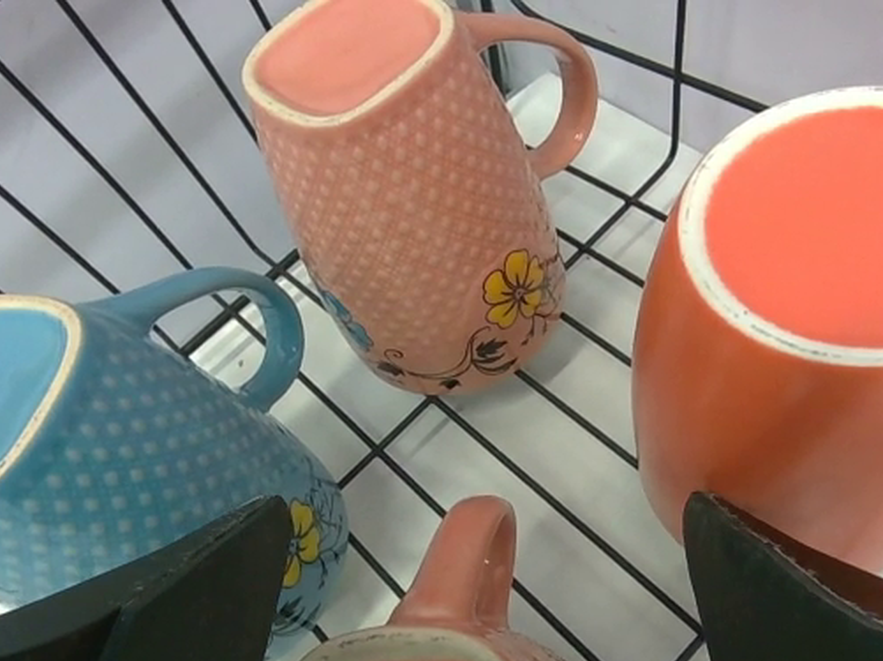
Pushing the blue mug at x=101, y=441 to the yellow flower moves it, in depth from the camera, farther
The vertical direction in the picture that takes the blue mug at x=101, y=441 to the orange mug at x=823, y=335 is up.
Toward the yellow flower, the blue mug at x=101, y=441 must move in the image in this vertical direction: up.
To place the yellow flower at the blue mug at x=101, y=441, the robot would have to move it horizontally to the left in the image.
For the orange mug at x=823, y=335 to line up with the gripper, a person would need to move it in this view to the left.
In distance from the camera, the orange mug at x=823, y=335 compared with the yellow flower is closer.
